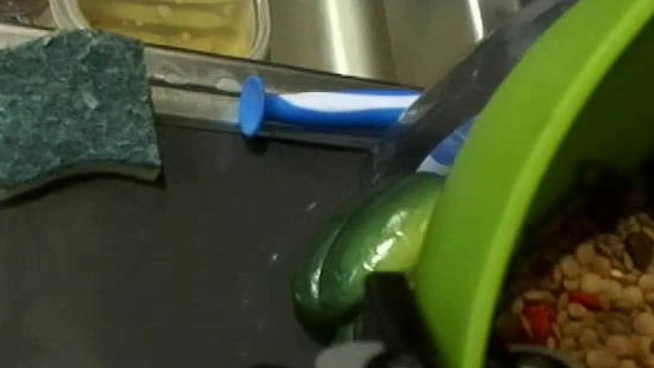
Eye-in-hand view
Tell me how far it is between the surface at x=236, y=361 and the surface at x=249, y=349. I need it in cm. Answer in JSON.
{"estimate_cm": 0.9}
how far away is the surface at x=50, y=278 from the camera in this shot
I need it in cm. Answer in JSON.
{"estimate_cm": 36.2}
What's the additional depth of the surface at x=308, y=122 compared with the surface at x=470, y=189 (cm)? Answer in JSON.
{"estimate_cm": 28.0}
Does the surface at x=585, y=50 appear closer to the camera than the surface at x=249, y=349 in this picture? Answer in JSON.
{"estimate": true}
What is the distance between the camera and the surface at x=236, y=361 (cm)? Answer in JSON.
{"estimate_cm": 38.2}
